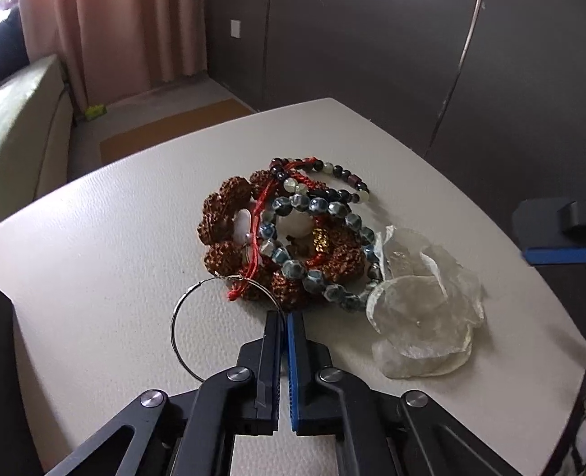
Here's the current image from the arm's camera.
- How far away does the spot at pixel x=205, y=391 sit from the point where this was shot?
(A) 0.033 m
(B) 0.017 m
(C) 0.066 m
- (C)
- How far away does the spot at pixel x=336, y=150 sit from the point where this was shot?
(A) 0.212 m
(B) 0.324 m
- (A)
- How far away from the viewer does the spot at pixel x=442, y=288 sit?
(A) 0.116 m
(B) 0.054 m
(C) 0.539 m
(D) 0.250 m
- (A)
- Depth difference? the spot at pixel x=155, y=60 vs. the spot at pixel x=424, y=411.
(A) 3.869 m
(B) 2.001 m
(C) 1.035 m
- (C)
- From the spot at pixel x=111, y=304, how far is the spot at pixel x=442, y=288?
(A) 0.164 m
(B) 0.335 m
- (A)
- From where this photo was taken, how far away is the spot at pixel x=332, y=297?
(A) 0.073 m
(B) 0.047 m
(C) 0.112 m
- (C)
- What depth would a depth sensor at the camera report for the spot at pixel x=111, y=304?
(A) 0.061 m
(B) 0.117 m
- (B)
